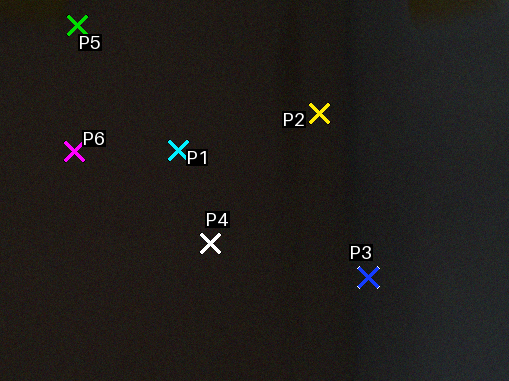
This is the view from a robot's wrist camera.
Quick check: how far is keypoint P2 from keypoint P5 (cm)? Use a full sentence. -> The real-world distance between keypoint P2 and keypoint P5 is approximately 10.8 cm.
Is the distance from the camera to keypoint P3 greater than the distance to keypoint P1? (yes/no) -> No
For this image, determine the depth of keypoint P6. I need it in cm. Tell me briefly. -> Keypoint P6 is at a depth of 17.4 cm.
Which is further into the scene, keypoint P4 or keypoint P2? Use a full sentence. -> Of keypoint P4 and keypoint P2, the more distant from the viewpoint is keypoint P4.
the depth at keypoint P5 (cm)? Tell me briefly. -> The camera is separated from keypoint P5 by 18.4 cm.
